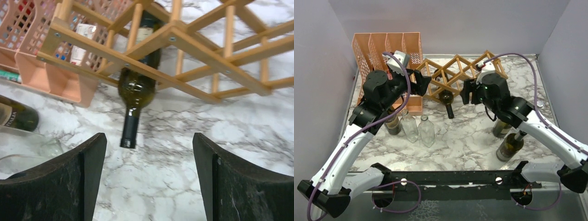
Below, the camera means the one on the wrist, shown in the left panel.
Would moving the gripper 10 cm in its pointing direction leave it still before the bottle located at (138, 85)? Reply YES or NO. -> YES
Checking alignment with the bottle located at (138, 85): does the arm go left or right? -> left
